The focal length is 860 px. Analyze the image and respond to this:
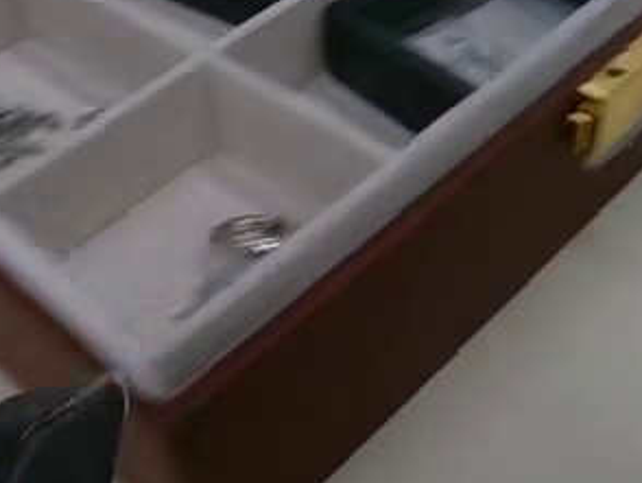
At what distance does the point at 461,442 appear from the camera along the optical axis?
0.526 ft

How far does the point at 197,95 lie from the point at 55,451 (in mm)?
132

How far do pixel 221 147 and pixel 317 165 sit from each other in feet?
0.103

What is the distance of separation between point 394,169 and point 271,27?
9.4 cm

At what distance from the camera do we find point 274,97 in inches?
7.42

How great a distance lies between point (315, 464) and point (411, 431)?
0.079 feet

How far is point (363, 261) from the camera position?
0.127 meters

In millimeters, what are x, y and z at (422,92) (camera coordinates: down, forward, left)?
(-35, 207, -24)

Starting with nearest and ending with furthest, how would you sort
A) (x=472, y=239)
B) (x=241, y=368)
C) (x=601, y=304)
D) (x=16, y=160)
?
(x=241, y=368) → (x=472, y=239) → (x=601, y=304) → (x=16, y=160)

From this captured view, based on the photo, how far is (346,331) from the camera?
5.20 inches

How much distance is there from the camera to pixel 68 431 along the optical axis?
0.083 m

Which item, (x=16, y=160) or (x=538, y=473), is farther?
(x=16, y=160)

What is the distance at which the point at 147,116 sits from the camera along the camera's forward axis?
19.3cm

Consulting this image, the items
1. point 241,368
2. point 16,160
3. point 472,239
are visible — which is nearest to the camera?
point 241,368

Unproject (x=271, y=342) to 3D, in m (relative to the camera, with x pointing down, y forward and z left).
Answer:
(0.014, 0.118, 0.007)

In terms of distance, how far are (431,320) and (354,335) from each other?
24mm

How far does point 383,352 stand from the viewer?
146 millimetres

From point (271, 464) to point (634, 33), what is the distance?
0.103 m

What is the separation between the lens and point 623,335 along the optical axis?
175 mm

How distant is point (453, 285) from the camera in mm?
154

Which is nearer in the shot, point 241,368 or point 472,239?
point 241,368

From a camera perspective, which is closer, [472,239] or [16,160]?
[472,239]

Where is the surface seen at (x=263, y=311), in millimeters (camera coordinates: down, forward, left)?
(10, 119, 8)
